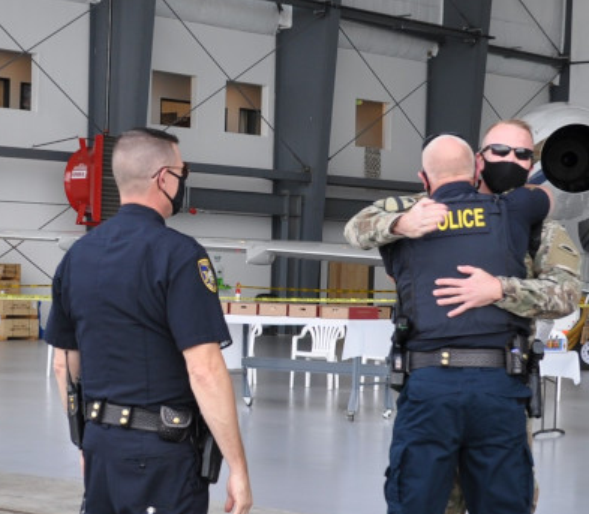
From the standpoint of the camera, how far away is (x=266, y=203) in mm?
27139

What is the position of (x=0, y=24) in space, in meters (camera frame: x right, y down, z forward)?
(-5.23, -4.14, 23.62)

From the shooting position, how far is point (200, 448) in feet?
11.4

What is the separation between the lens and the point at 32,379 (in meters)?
15.8

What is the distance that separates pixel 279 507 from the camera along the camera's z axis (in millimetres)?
7533

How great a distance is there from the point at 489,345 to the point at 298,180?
2325 centimetres

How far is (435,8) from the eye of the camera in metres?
30.2

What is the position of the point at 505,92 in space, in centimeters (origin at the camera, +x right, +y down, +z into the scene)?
(529, -413, 3241)

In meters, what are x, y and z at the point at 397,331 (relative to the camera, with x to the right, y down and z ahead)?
(0.34, 0.24, 4.19)

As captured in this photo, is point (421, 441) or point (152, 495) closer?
point (152, 495)

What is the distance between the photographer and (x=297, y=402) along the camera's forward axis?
13.8 metres

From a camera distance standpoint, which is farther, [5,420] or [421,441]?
[5,420]

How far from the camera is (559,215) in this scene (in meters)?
12.9

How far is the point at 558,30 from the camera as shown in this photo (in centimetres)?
3364

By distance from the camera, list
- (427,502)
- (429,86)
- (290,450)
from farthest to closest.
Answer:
(429,86)
(290,450)
(427,502)

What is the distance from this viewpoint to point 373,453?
9949 mm

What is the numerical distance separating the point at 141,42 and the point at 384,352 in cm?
1227

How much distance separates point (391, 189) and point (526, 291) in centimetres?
2582

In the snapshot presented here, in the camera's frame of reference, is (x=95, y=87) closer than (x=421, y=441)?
No

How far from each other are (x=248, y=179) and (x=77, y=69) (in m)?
4.48

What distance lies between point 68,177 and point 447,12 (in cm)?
1156

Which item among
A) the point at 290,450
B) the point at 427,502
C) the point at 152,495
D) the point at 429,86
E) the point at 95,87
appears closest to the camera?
the point at 152,495

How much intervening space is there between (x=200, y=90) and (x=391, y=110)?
220 inches
